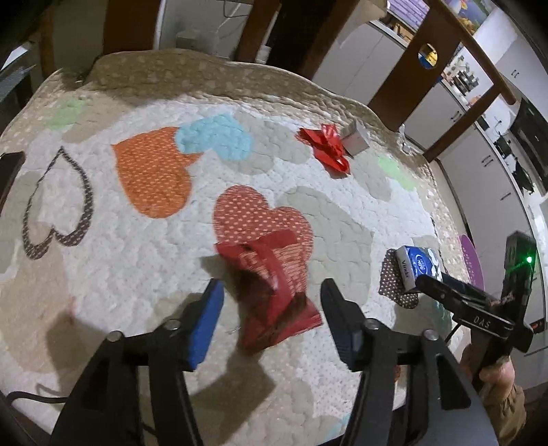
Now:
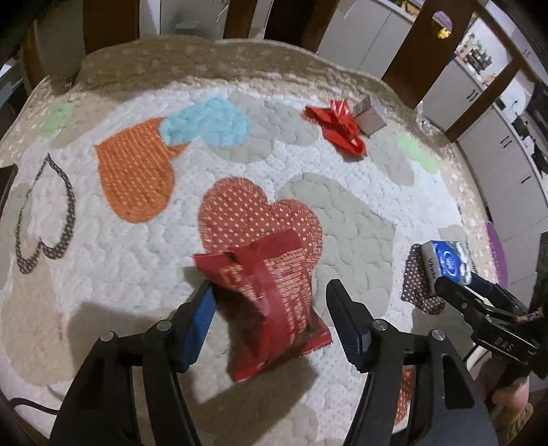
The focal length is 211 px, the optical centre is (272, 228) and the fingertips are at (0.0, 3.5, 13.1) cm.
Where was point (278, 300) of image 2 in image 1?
[283, 280]
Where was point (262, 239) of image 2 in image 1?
[265, 236]
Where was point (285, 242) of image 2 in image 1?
[285, 239]
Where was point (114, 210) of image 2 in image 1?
[134, 205]
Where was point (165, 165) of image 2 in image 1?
[181, 170]
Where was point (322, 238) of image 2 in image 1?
[313, 239]
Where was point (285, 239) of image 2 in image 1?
[284, 237]
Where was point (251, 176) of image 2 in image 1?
[255, 186]
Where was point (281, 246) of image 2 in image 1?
[283, 241]
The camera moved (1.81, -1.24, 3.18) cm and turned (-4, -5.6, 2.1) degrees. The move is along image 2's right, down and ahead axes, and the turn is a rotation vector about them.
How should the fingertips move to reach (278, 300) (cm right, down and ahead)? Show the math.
Same point in image 1: (283, 280)
Lens distortion: small
Without the rotation = (283, 280) rotated by (4, 5.6, -2.1) degrees = (305, 264)
Parallax in y = 264 - 300 = -36 px
Pixels from centre = 264 - 228 = 36 px
Depth = (focal length · move down - pixels from centre · move ahead) / parallax = (211 · (-1.24) - 36 · 3.18) / (-36) = (-261.64 - 114.48) / (-36) = -376.12 / (-36) = 10.4 cm
Right of the camera ≈ 0.3 cm
Down from the camera ≈ 3.7 cm
Offset = (right, down, depth) - fingertips = (0.3, 3.7, 10.4) - (0.0, 3.5, 13.1) = (0.3, 0.2, -2.7) cm
Between the fingers? maybe
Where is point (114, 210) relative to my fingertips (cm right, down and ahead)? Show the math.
Same point in image 1: (134, 205)
Lens distortion: too large to triangulate
Estimated depth ≈ 12.9 cm
Right of the camera ≈ -12.2 cm
Down from the camera ≈ -1.4 cm
Offset = (right, down, depth) - fingertips = (-12.2, -1.4, 12.9) - (0.0, 3.5, 13.1) = (-12.2, -4.9, -0.2) cm
Between the fingers? no
